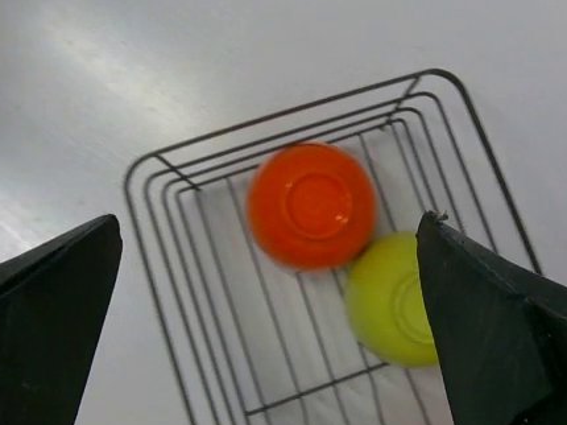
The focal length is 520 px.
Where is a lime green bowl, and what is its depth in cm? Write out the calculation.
Location: (384, 298)
Opposite edges: (375, 242), (397, 364)
Apparent size = √((397 - 375)² + (364 - 242)²) = 124 px
Real size ≈ 9.3 cm
Depth = focal length · real size / apparent size = 520 · 9.3 / 124 = 39.0 cm
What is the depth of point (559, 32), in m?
0.496
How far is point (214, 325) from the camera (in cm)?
44.7
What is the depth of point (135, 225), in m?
0.454
